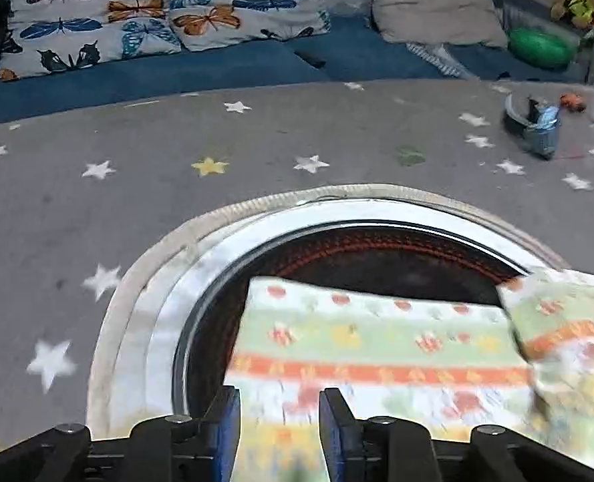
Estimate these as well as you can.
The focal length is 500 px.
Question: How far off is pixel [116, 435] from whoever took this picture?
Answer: 7.5in.

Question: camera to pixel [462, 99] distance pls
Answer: 20.2in.

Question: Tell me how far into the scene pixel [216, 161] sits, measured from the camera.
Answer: 14.2in.

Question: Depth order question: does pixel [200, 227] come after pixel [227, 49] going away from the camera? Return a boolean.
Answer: False

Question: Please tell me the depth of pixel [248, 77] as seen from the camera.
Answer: 52.5in.

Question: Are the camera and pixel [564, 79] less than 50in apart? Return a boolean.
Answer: False

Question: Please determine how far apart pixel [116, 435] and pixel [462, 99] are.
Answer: 18.8in.

